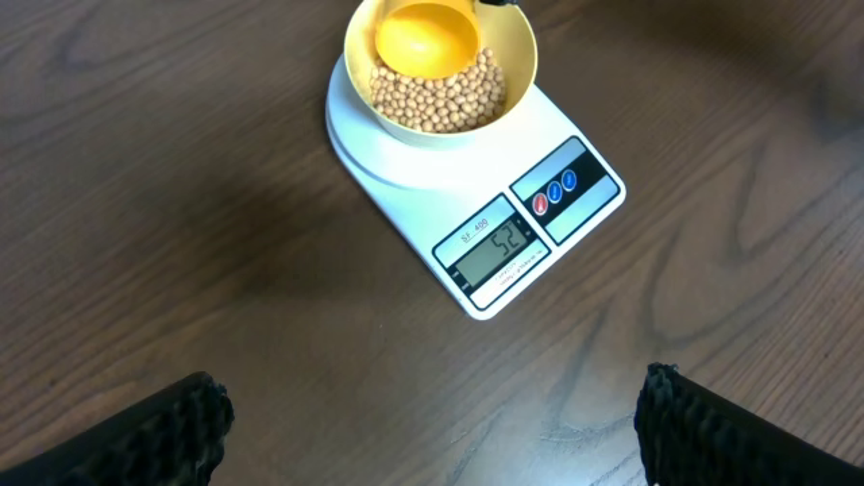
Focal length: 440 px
Q: need to line the fingers up with the display near 498,243, which way, left or right? Answer in a sentence.
A: Relative to the end effector, the display near 498,243 falls on the right.
Q: How far does the TCP still need to travel forward to reach the level of the display near 498,243? Answer in a sentence.
A: The forward distance from the fingertips along the approach axis to the display near 498,243 is 0.205 metres.
